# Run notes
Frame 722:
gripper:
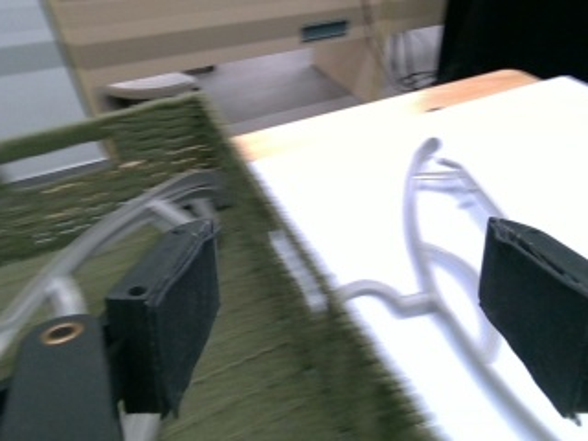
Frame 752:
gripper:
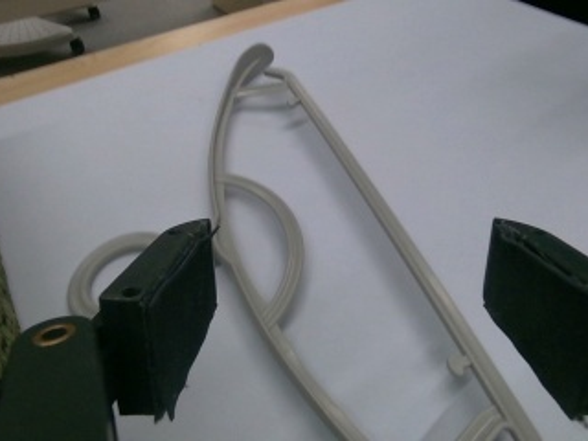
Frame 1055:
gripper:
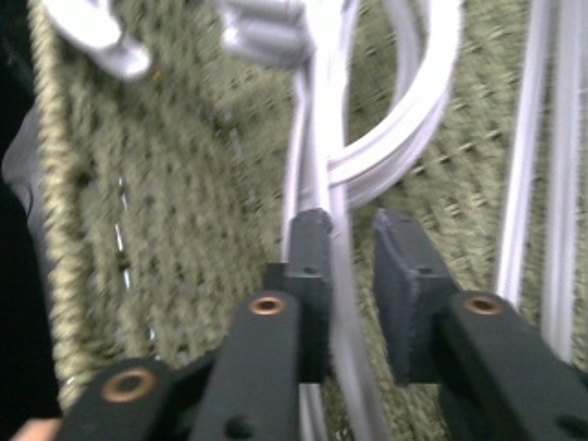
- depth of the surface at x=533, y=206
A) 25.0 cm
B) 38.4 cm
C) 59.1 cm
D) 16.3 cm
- D
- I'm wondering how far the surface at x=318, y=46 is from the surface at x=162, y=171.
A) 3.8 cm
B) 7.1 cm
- B
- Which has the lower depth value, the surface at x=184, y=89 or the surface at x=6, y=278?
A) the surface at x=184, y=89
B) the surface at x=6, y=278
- A
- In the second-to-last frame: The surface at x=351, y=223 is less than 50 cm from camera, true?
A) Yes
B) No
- A
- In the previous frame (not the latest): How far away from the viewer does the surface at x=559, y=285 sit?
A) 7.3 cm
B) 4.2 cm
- A
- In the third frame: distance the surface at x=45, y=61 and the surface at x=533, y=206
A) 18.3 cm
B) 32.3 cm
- A
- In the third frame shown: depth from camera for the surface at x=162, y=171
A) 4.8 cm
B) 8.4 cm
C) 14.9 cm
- C
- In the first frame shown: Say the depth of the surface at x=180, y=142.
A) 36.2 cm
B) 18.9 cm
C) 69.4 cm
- A
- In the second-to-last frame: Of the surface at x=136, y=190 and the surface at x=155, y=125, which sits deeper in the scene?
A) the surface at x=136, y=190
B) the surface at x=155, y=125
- B
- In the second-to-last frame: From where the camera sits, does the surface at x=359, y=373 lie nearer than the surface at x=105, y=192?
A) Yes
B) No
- A
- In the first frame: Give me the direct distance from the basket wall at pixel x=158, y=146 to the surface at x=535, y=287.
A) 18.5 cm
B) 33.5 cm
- B
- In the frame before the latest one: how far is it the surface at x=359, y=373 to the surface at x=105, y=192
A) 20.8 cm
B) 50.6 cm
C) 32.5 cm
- A
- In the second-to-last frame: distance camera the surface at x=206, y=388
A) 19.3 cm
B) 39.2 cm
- A
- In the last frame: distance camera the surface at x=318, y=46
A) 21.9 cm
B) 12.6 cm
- B
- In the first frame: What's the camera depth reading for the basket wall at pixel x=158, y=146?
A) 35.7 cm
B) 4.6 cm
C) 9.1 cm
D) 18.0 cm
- A
